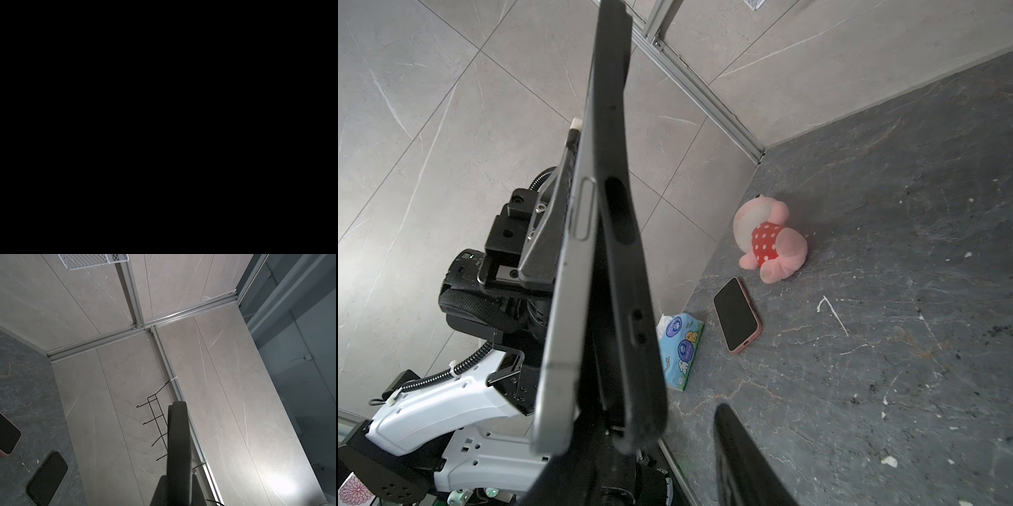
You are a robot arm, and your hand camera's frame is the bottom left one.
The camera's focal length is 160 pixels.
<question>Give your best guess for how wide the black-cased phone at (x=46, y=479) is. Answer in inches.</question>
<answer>3 inches</answer>
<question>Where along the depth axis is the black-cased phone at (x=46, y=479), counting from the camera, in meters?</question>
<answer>0.46 meters</answer>
